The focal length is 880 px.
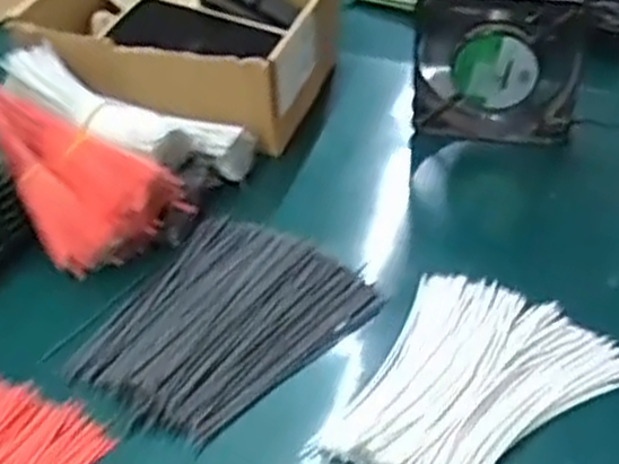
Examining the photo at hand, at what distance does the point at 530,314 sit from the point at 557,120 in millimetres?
207

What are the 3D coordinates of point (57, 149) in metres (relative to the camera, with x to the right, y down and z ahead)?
(-0.166, -0.054, 0.582)

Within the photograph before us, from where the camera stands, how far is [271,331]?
51.9 centimetres

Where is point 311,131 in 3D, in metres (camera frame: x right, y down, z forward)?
(0.001, -0.082, 0.715)

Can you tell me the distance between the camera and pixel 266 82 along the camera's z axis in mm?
622

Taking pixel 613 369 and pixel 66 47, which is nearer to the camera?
pixel 613 369

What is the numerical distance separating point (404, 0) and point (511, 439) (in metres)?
0.54

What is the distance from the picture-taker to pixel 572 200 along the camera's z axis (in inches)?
26.74

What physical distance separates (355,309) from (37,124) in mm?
247

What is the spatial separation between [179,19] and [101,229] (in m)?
0.27

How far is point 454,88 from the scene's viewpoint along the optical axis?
0.67m

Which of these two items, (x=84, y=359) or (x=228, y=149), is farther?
(x=228, y=149)

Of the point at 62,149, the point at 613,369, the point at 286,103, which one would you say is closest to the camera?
the point at 613,369

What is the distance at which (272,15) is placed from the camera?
0.72 meters

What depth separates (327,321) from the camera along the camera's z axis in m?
0.53

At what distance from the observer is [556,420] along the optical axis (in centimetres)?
45.9

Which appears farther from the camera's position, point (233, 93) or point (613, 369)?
point (233, 93)

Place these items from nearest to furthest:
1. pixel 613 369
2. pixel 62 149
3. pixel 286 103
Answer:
pixel 613 369, pixel 62 149, pixel 286 103

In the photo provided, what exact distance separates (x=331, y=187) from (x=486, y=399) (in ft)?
0.90

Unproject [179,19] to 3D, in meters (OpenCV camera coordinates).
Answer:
(-0.112, -0.182, 0.749)

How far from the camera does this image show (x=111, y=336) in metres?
0.51

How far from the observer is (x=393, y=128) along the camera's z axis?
0.73 meters

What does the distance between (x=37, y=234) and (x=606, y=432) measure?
14.24 inches
